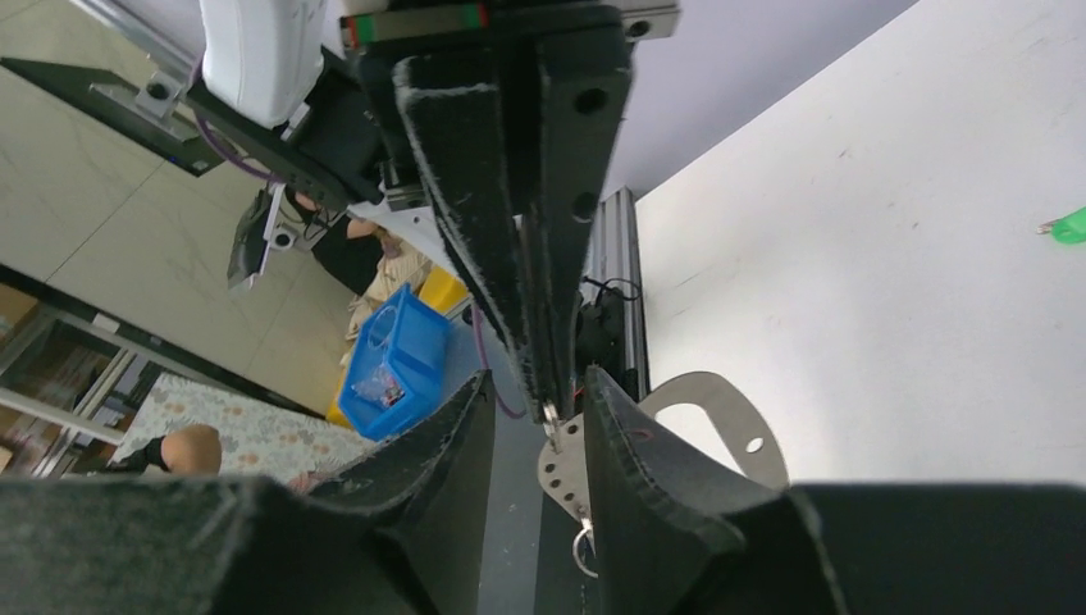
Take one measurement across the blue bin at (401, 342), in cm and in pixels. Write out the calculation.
Real size ≈ 24.7 cm
Opposite edges: (347, 418), (446, 319)
Apparent size = √((446 − 347)² + (418 − 319)²) = 140 px
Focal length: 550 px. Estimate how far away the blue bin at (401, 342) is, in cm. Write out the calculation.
Depth = focal length × real size ÷ apparent size = 550 × 24.7 ÷ 140 = 97.0 cm
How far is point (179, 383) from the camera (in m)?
2.317
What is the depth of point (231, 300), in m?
2.622
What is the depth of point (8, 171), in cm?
221.5
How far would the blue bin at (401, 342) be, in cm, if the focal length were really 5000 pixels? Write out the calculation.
Depth = focal length × real size ÷ apparent size = 5000 × 24.7 ÷ 140 = 882.1 cm
